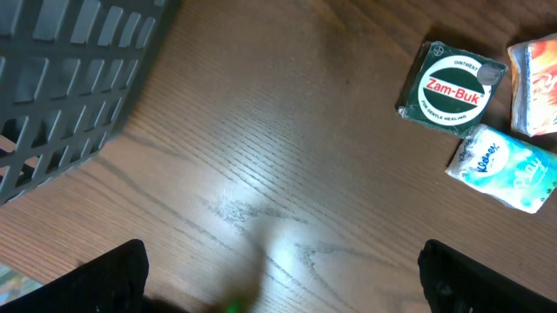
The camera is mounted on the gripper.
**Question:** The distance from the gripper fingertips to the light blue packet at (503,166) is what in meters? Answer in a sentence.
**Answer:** The gap is 0.233 metres.

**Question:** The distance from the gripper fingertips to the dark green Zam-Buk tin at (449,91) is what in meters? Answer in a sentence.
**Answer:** The gap is 0.211 metres.

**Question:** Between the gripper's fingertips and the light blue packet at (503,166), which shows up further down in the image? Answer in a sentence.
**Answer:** In the image, the gripper's fingertips appear further down.

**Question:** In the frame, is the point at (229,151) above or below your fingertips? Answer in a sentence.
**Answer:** In the frame, the point at (229,151) is above the fingertips.

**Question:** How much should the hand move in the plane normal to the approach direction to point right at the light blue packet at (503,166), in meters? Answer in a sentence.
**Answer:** It's 0.186 metres to the right and 0.037 metres down.

